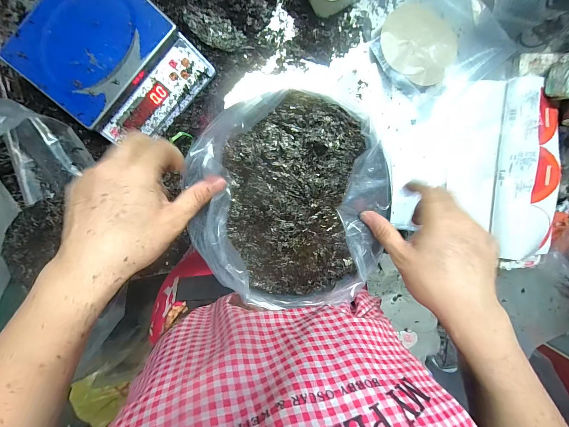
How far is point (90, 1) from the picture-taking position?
1.649 ft

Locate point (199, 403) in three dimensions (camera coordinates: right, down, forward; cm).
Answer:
(-5.5, 12.2, 17.4)

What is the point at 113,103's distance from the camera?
1.808ft

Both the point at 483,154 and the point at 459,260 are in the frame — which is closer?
the point at 459,260

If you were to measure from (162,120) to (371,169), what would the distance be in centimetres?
52.4

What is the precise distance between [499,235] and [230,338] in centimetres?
91.7

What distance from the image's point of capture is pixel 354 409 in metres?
0.174

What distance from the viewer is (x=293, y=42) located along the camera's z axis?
2.153 feet

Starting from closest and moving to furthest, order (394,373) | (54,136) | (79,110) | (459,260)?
(394,373) < (459,260) < (79,110) < (54,136)

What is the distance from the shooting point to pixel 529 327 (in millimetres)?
1050

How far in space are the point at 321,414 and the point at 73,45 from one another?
0.701 metres

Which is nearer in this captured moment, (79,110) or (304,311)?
(304,311)

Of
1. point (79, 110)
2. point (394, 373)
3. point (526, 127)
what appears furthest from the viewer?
point (526, 127)

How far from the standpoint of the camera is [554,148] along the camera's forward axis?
2.415 ft

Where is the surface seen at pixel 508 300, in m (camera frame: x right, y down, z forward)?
(0.874, 0.340, 1.057)

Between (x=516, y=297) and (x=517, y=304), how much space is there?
3.3 cm

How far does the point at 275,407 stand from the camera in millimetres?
168

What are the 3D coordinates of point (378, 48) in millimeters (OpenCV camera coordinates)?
(222, -389, 639)

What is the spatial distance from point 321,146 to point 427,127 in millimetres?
611

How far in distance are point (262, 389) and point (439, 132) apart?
798 millimetres

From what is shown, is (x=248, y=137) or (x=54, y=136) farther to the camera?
(x=54, y=136)

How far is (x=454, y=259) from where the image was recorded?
0.782 feet

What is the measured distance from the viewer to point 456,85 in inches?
27.50
